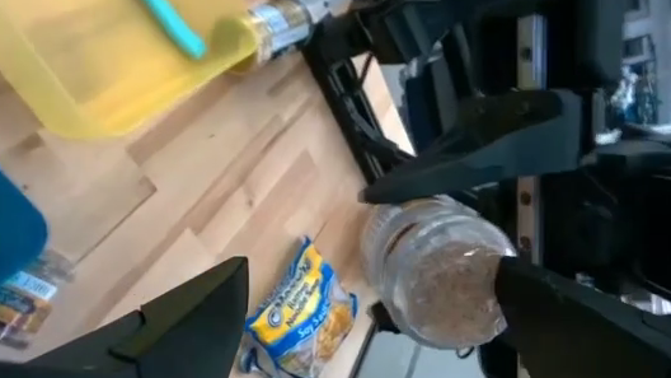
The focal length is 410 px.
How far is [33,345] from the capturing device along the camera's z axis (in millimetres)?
272

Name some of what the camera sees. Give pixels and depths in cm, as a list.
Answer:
- jar [435, 274]: 11.2 cm

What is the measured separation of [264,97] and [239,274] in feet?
1.333

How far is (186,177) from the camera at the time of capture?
0.382 metres

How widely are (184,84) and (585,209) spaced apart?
320 millimetres

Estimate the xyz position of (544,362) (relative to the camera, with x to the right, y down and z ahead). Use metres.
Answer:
(0.045, 0.037, 0.086)

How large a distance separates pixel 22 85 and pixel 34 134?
0.108ft

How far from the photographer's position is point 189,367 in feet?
0.239

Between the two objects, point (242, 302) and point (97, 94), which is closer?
point (242, 302)

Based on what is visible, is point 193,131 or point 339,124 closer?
point 193,131

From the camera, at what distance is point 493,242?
0.113 meters

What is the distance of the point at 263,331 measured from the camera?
0.405 metres

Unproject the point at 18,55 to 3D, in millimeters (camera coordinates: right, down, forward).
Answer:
(-198, -83, 259)

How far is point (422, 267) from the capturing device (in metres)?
0.115

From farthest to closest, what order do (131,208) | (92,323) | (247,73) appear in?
1. (247,73)
2. (131,208)
3. (92,323)

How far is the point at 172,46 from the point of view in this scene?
0.383 meters

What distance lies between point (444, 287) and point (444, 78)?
5.273ft

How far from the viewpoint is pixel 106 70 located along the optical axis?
0.332m
